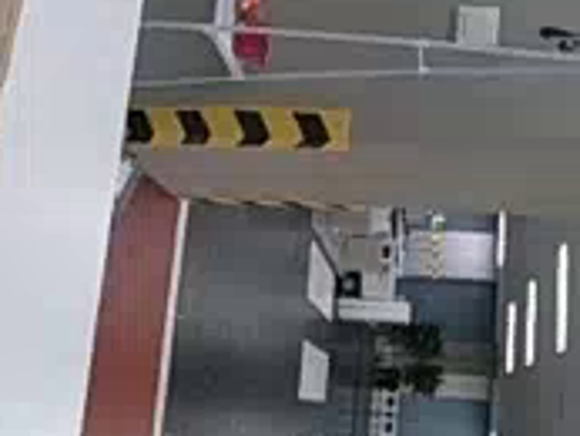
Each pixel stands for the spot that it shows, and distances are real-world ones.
dist the spot at column 212, row 330 to the spot at column 393, row 387:
11.10 meters
estimated depth of the spot at column 407, row 414:
14.51 meters
the spot at column 340, row 414 camera distance:
9.78 meters
camera depth of the spot at column 393, row 387:
14.34 meters
camera-to-spot at column 212, row 330 distance:
3.89 meters
camera depth of the spot at column 259, row 102:
2.28 meters
the spot at column 414, row 316 camera depth:
14.56 meters
the spot at column 558, row 172 depth:
2.35 meters
